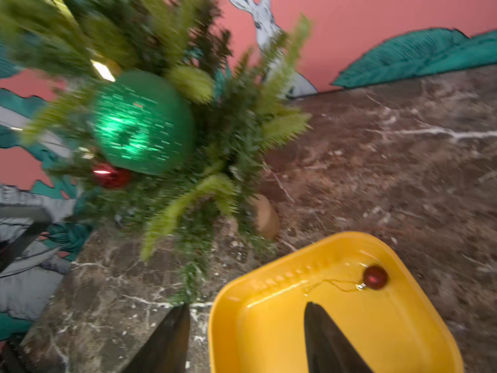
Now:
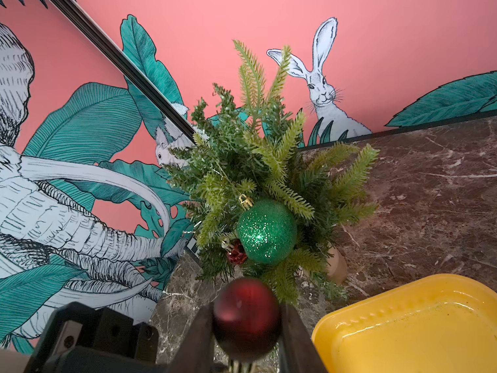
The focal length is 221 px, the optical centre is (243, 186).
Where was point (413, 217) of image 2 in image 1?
[348, 171]
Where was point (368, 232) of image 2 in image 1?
[303, 188]
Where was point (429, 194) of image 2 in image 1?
[365, 150]
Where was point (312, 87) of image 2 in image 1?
[258, 27]
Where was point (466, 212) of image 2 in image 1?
[396, 166]
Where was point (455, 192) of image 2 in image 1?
[387, 147]
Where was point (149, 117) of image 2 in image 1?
hidden
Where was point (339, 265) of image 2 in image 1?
[271, 220]
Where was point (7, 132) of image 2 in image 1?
out of view
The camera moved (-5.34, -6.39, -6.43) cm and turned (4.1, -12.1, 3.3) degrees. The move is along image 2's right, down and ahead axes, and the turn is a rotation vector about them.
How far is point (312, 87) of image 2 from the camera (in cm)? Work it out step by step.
In image 1: (258, 27)
Lens distortion: small, but non-square pixels can throw off triangulation
Depth by eye ≈ 55.0 cm
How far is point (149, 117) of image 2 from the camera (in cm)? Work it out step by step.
In image 1: hidden, so can't triangulate
Depth by eye ≈ 78.6 cm
